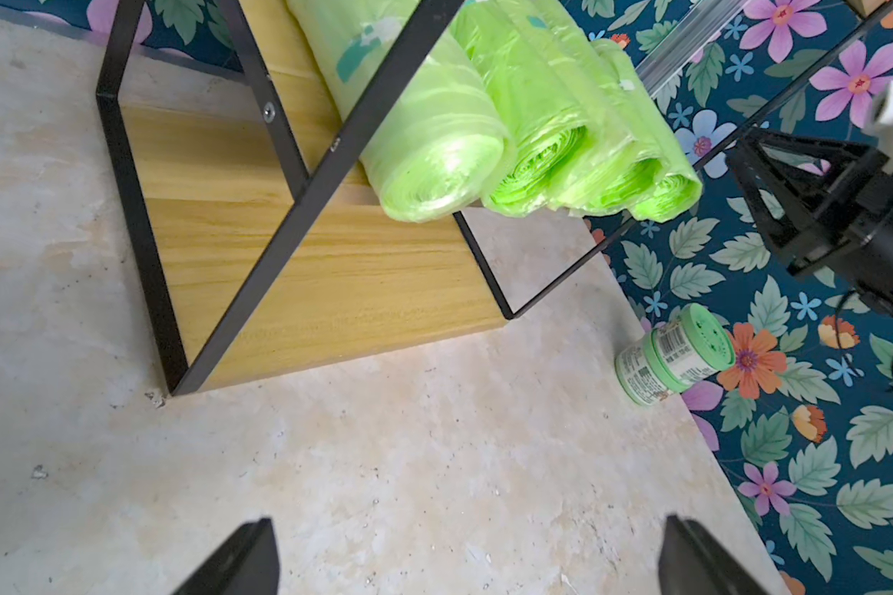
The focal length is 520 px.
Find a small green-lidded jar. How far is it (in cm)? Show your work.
Pixel: (676, 352)
Endpoints: (663, 365), (722, 327)
Size in pixels = sqrt((722 - 663)^2 + (365 - 327)^2) = 70 px
Physical size: about 7.8 cm
Distance = focal length * physical size / size in pixels = 520 * 7.8 / 70 = 57.9 cm
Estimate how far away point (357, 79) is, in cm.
18.6
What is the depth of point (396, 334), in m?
0.394
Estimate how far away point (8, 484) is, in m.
0.223
